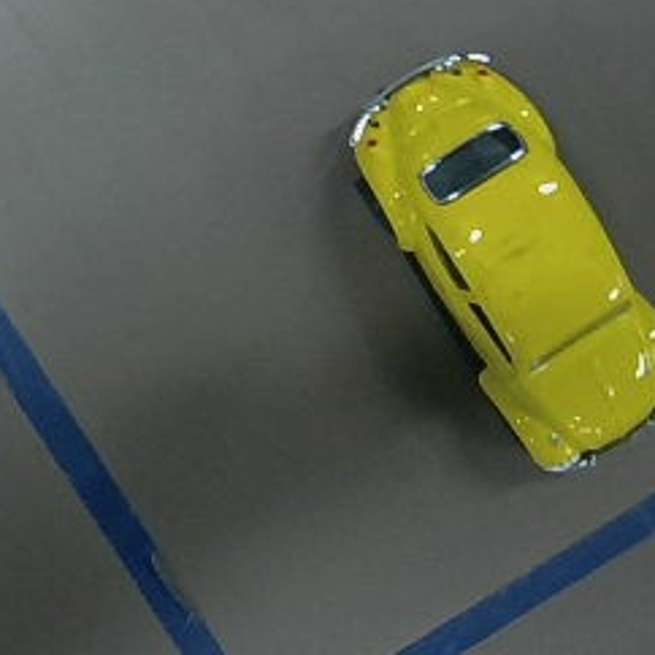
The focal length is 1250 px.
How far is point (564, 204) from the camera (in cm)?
30.2
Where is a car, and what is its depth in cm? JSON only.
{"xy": [464, 177], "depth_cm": 30.0}
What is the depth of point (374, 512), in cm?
34.1
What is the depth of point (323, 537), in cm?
34.0
